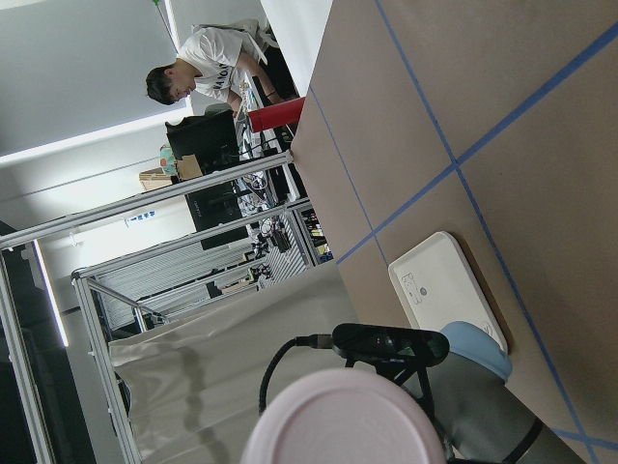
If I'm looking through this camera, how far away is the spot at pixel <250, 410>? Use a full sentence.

The distance between the lens and the spot at pixel <250, 410> is 1817 millimeters.

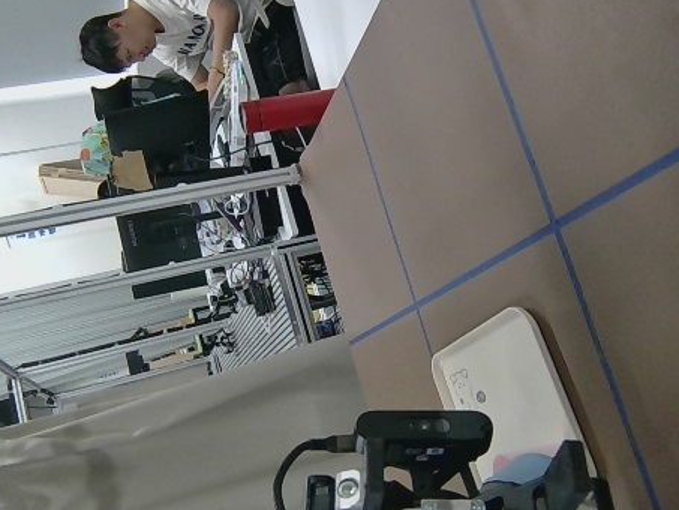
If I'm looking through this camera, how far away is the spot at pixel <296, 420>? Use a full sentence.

The distance between the lens and the spot at pixel <296, 420> is 1943 millimeters.

